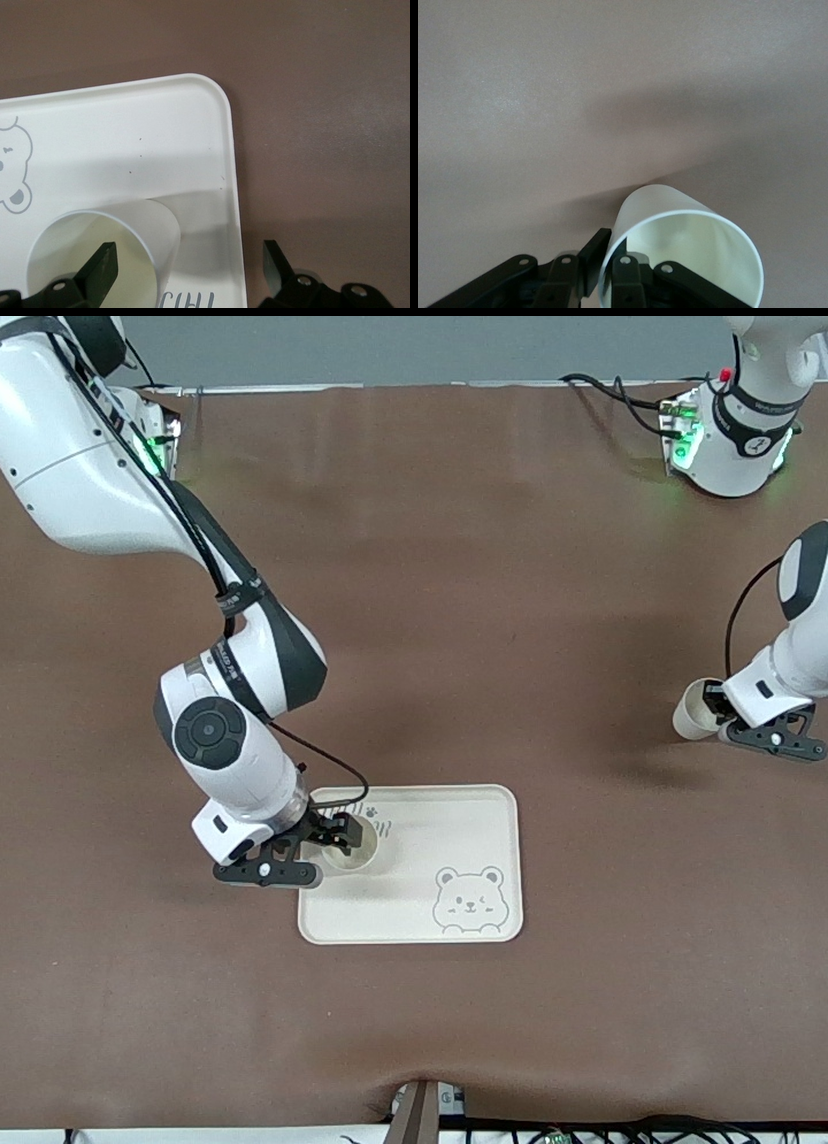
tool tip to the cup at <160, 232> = 0.024 meters
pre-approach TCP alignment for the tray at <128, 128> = 0.055 meters left and 0.076 meters up
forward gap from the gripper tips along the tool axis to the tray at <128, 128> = 0.058 meters
